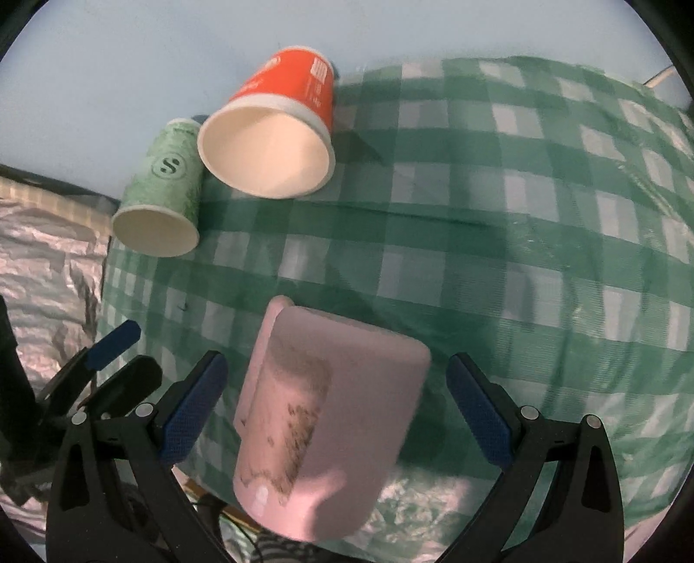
The surface at (263, 419) is at a depth of 8.7 cm.
The range from the camera to the surface at (213, 334) is 19.7 cm.
A string stretched from the surface at (263, 419) to the surface at (155, 153) would measure 23.7 cm.
Relative to the camera, the surface at (120, 199) sits at a depth of 44.7 cm.
In this photo, of the surface at (546, 341) and the surface at (254, 130), the more distant one is the surface at (254, 130).
